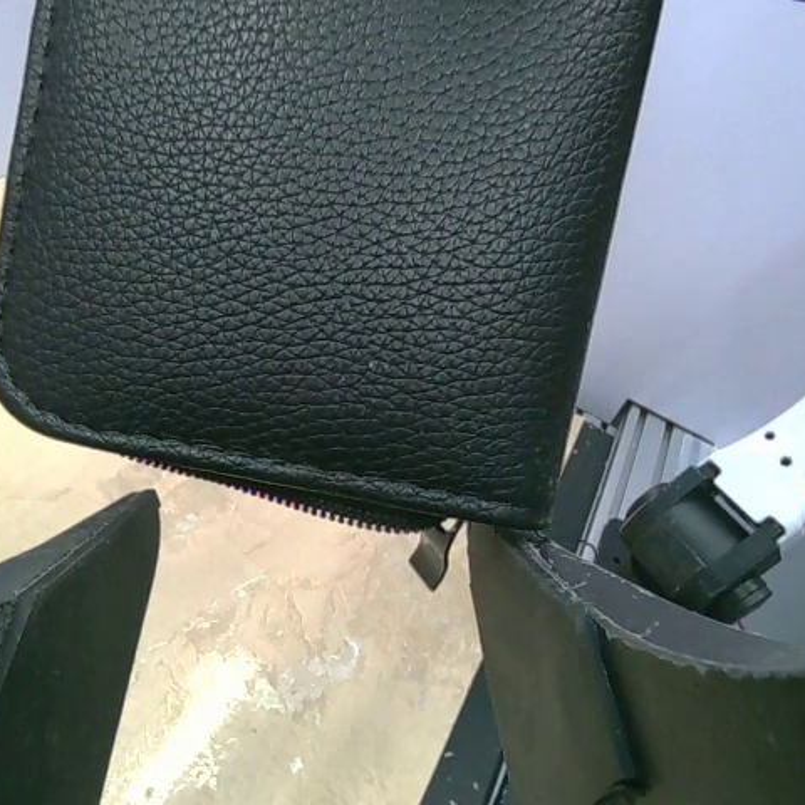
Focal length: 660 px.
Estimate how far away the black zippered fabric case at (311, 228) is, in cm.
10.6
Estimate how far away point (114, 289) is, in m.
0.102
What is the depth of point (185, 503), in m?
0.486
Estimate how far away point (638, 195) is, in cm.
60.9
